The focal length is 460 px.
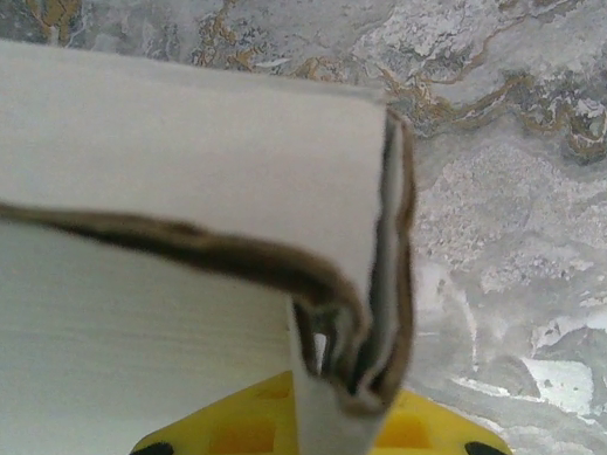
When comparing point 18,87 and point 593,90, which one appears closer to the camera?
point 18,87

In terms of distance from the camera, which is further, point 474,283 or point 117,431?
point 474,283

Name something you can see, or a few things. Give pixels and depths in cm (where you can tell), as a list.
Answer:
- doubled-over corner wall (387, 243)
- long wall (149, 163): 10.7 cm

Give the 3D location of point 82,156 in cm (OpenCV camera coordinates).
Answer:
(-5.1, -1.7, 10.6)

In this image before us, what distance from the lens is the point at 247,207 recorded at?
0.107 meters

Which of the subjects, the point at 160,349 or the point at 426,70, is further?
the point at 426,70

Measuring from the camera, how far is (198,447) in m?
0.064

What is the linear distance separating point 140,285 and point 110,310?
1.1cm

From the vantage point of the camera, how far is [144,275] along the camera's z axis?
125 millimetres

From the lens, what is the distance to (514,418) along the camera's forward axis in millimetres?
171

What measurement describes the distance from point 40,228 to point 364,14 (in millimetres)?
116

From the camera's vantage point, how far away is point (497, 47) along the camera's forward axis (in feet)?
0.519

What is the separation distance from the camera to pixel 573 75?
0.165 metres

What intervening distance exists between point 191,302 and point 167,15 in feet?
0.281

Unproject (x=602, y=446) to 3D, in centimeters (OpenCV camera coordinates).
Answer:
(12.0, 8.8, 18.0)

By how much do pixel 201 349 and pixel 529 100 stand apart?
141 millimetres

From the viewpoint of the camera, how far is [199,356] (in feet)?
0.442

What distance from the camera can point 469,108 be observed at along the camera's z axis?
0.158 meters
